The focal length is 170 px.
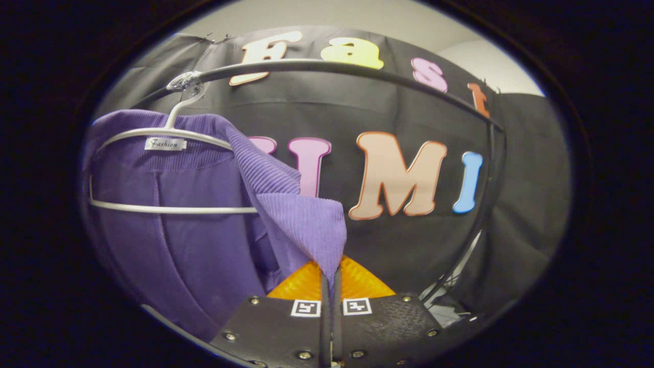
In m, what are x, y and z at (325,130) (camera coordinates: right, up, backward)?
(-0.007, 0.189, -0.446)

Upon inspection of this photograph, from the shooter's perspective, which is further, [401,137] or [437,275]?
[437,275]

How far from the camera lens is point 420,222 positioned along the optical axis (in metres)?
0.54

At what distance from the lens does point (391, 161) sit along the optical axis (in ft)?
1.49

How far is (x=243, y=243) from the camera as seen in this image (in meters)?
0.17

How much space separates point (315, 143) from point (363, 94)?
0.799 ft

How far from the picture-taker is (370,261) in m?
0.55

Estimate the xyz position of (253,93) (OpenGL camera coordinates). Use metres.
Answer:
(-0.249, 0.358, -0.417)

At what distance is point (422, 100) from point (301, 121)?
0.45m

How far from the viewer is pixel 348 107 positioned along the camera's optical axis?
43.3 cm

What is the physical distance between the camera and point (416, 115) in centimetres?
45.1

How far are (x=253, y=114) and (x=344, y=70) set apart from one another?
0.41 m

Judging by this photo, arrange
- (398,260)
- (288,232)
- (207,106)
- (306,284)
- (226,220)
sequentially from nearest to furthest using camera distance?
(306,284)
(288,232)
(226,220)
(207,106)
(398,260)

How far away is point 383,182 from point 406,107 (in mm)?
309

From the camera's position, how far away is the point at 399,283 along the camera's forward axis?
0.59m

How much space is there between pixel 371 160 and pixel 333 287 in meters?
0.41

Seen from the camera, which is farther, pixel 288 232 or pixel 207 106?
pixel 207 106

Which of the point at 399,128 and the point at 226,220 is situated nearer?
the point at 226,220

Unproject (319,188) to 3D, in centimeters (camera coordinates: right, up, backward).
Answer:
(-2.6, 0.0, -48.2)

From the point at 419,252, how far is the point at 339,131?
0.62 m

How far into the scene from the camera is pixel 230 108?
0.42 metres

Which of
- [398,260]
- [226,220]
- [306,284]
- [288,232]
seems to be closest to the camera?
[306,284]

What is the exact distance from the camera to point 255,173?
0.12m
